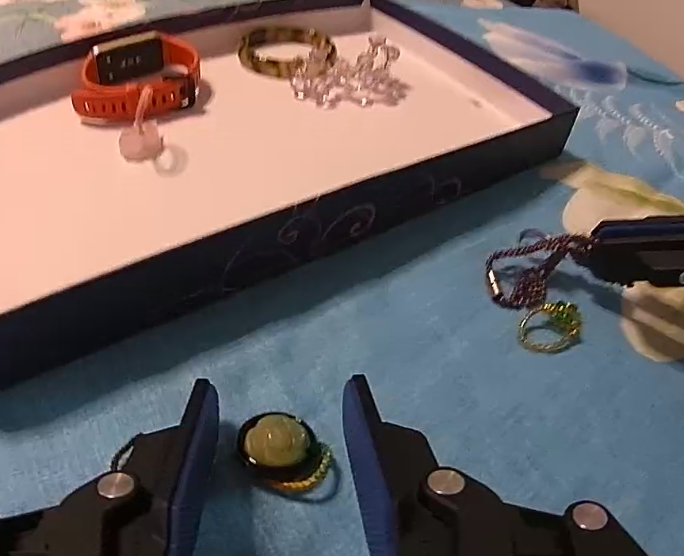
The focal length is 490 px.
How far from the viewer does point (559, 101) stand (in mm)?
239

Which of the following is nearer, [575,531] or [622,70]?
[575,531]

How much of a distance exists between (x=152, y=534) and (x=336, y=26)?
33.4 centimetres

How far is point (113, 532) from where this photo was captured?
0.211 ft

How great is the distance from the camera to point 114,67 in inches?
9.17

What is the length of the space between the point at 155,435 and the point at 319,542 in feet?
0.175

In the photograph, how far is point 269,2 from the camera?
0.925ft

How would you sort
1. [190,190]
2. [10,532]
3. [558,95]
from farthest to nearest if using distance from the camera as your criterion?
[558,95] > [190,190] > [10,532]

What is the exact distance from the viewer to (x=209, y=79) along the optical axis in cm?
25.3

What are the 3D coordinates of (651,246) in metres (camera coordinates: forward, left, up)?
(0.156, -0.117, 0.011)

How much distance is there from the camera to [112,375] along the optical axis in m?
0.133

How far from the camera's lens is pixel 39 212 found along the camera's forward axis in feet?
0.562

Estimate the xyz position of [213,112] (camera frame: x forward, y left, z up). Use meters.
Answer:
(0.231, 0.063, 0.084)

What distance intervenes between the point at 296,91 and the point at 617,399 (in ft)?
0.704

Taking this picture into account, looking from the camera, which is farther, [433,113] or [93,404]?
[433,113]

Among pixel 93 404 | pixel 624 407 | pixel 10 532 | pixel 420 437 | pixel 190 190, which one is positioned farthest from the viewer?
pixel 190 190

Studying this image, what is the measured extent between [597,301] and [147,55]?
261 millimetres

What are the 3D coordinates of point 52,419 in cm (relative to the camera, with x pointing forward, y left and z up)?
(12.0, 8.3, -4.2)

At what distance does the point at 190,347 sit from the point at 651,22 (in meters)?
1.762

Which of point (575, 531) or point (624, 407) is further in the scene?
point (624, 407)

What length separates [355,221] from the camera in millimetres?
172

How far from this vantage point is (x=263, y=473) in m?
0.118

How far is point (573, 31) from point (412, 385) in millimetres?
486
